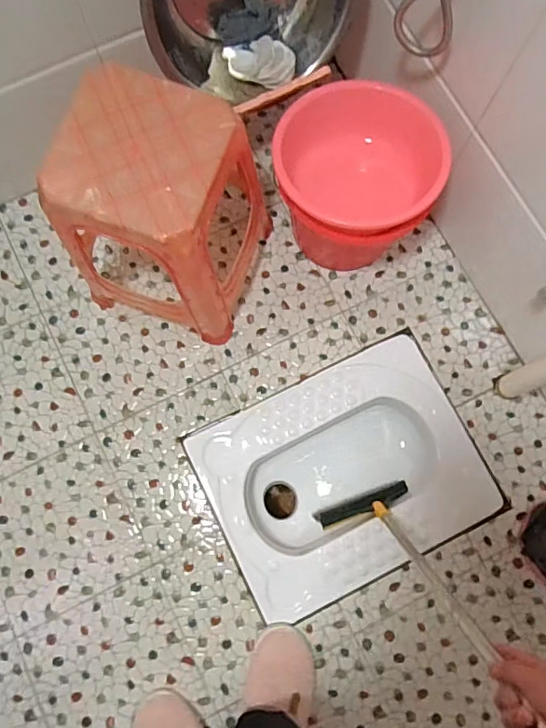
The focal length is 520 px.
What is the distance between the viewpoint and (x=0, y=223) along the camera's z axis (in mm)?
1210

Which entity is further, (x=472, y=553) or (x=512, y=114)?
(x=472, y=553)

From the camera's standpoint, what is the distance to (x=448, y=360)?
1.144 m

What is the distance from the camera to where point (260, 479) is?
4.084ft

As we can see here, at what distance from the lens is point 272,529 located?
3.972 feet

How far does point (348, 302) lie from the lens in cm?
116.9

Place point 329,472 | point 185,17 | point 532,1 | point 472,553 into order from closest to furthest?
1. point 532,1
2. point 185,17
3. point 472,553
4. point 329,472

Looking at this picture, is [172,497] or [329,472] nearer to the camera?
[172,497]

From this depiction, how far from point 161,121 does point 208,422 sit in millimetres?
599

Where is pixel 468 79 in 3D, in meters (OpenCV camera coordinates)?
(0.329, -0.480, 0.881)

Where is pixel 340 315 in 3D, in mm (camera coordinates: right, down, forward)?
(150, -109, 1163)

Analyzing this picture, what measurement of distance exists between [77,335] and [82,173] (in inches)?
17.78

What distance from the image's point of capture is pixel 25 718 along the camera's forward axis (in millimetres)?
980

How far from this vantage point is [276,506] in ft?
4.594

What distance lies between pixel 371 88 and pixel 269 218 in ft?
1.163

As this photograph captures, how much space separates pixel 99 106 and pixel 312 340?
0.610 metres

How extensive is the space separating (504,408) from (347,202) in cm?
55.0

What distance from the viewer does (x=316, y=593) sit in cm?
105.7

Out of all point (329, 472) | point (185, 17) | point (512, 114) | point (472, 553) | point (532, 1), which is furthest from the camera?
point (329, 472)

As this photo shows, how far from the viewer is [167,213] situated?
0.754 m

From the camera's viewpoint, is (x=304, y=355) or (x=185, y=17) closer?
(x=185, y=17)

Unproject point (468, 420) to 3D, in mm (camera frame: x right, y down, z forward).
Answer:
(418, 121, 1118)

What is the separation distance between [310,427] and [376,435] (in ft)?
0.627
